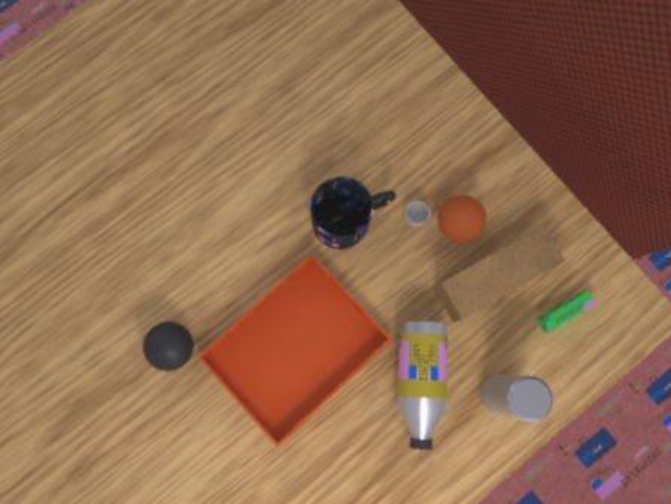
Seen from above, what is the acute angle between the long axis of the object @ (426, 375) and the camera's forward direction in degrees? 2°
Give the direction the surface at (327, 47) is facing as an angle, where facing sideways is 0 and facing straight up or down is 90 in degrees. 90°
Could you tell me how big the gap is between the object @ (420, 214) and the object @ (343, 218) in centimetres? 2.3 cm
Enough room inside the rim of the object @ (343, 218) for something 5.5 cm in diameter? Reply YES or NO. YES
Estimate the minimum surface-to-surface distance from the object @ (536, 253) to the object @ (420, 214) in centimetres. 8.6 cm
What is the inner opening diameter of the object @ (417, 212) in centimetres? 3.1 cm
